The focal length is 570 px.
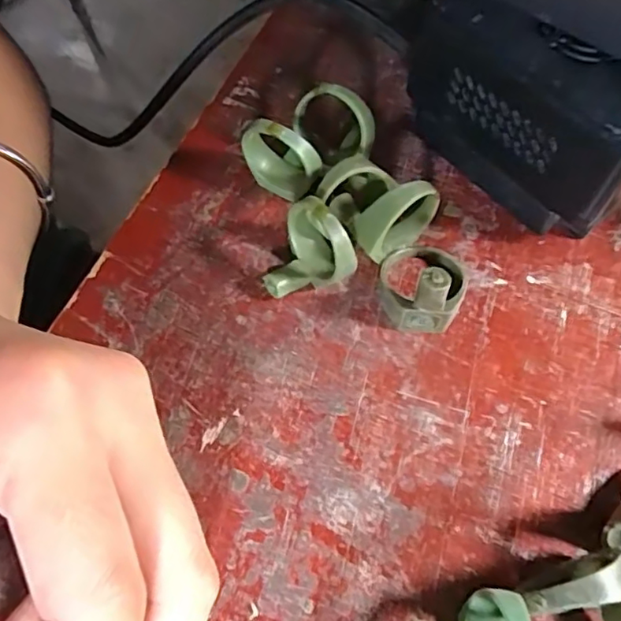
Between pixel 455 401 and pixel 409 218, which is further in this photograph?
pixel 409 218

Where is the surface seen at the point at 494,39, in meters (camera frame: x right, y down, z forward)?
(0.052, -0.077, 0.162)

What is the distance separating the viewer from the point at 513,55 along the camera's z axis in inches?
6.24

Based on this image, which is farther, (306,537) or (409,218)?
(409,218)

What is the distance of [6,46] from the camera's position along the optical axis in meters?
0.267

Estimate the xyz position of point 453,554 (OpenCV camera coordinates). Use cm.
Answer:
(3.7, 6.4, 14.9)

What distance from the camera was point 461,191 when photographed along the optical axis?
7.83 inches

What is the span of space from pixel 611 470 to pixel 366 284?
88mm

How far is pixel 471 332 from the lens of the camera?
176 mm

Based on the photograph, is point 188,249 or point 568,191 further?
point 188,249

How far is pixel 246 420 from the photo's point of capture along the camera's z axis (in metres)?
0.165

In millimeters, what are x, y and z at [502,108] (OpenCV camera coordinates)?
(56, -59, 167)

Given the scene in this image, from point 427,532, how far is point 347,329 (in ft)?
0.203

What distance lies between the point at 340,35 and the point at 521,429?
0.533 feet

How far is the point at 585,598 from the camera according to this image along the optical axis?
0.121 m

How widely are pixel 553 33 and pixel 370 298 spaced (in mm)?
90

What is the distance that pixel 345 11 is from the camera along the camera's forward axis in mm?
219

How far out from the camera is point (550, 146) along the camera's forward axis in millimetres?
163

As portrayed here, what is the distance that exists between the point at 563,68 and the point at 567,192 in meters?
0.034

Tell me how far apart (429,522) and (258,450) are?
0.164ft

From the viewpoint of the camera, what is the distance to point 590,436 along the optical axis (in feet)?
0.530
